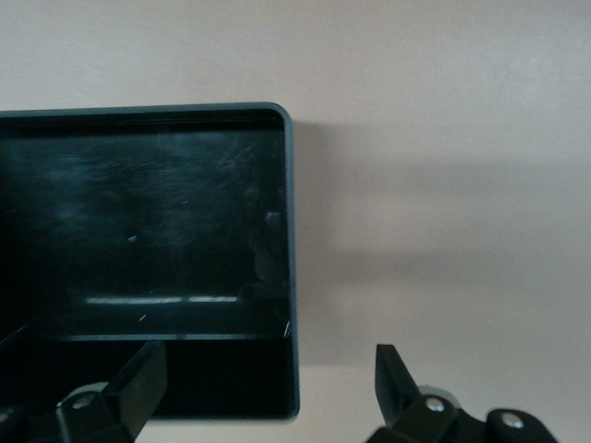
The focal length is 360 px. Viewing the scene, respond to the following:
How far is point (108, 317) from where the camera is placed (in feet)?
1.177

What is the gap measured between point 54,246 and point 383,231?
31.3cm

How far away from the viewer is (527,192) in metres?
0.323

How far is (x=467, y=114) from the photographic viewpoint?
0.305 m

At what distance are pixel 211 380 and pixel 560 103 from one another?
0.384 meters

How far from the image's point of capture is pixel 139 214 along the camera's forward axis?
330 mm

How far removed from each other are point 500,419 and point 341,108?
0.258 metres

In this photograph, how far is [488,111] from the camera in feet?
0.996

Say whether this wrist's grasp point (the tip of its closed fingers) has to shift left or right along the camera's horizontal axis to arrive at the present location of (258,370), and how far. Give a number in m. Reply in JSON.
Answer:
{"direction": "left", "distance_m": 0.025}

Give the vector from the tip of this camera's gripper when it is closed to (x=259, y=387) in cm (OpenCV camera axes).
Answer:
(-2.2, 8.2, 14.2)

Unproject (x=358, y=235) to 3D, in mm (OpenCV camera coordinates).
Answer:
(57, 12, 335)

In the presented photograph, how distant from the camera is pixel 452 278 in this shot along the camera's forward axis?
1.136ft

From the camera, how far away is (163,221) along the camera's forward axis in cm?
33.2

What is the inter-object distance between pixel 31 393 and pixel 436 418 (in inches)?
13.74

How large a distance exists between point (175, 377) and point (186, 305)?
0.067m

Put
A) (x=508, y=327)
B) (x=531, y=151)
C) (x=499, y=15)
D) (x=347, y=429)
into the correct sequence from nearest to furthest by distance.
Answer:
(x=499, y=15)
(x=531, y=151)
(x=508, y=327)
(x=347, y=429)

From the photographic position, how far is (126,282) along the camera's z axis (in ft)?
1.145

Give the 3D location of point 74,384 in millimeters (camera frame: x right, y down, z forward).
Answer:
(-198, 143, 313)

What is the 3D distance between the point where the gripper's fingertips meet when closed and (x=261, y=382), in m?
0.168

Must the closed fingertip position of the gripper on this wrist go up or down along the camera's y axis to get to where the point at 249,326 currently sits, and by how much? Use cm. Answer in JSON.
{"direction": "down", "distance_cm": 4.4}

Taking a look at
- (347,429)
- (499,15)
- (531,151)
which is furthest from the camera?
(347,429)

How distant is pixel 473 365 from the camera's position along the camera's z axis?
14.69 inches

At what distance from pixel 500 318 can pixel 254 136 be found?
302 mm

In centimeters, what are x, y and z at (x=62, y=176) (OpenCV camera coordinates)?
(-21.3, -4.2, 32.1)

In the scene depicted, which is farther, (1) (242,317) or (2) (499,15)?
(1) (242,317)

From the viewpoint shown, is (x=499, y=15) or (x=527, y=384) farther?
(x=527, y=384)

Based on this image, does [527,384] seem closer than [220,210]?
No
